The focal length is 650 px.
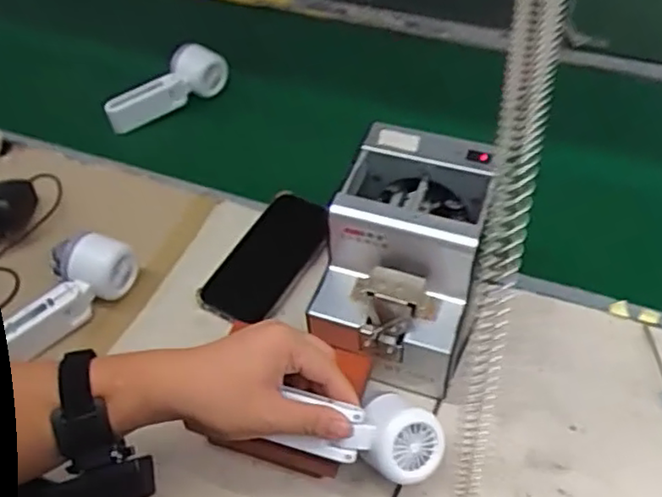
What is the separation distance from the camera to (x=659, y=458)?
1.737 ft

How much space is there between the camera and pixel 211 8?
49.90 inches

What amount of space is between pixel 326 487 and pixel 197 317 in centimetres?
23.0

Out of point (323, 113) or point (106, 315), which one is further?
point (323, 113)

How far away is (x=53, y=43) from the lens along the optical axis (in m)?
1.051

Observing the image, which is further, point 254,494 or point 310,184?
point 310,184

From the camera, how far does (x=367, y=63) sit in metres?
1.176

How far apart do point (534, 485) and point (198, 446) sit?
280 millimetres

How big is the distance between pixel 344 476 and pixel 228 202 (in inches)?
14.21

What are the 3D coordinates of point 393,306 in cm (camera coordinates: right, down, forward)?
(5.1, 4.8, 53.3)

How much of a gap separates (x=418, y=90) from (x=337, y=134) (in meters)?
0.306

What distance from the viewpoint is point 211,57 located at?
0.943 metres

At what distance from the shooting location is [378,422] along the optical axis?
491 mm

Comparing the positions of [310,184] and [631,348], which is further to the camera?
[310,184]

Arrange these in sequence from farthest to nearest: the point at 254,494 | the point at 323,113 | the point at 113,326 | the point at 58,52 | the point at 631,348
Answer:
1. the point at 58,52
2. the point at 323,113
3. the point at 113,326
4. the point at 631,348
5. the point at 254,494

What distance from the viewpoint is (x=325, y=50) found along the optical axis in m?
1.212

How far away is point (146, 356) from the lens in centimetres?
47.3

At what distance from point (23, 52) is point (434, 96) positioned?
68.3cm

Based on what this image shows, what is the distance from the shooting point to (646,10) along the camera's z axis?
113.8cm

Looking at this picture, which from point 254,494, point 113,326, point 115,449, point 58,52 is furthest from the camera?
point 58,52

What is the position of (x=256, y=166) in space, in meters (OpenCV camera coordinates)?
(-0.113, -0.125, 0.995)

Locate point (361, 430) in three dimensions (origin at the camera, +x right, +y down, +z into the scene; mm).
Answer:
(23, 135, 484)

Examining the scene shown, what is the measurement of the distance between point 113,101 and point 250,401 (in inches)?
23.16
